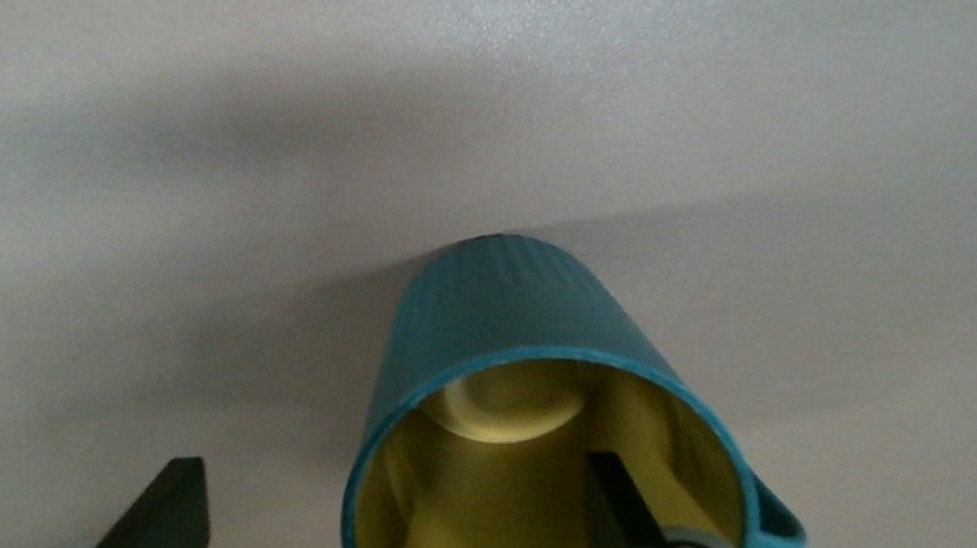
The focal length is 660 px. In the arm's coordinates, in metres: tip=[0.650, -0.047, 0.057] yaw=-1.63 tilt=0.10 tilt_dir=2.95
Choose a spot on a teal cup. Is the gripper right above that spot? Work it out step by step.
Teal cup: pixel (492, 521)
Spot straight below the gripper: (409, 365)
Error right in the picture ~ 0.025 m
Error up in the picture ~ -0.029 m
Picture right, in the arm's axes = (cos(yaw), sin(yaw)) = (cos(-1.63), sin(-1.63)) = (-0.059, -0.998)
Picture up, in the arm's axes = (-sin(yaw), cos(yaw)) = (0.998, -0.059)
Move = error right * picture right + error up * picture up = 0.025 * (-0.059, -0.998) + (-0.029) * (0.998, -0.059) = (-0.030, -0.023) m
New position = tip + move = (0.650, -0.047) + (-0.030, -0.023) = (0.620, -0.070) m
Distance to move = sqrt((-0.030)**2 + (-0.023)**2) = 0.038 m
Lined up (within 0.02 m)? 0.038 >= 0.02, so no
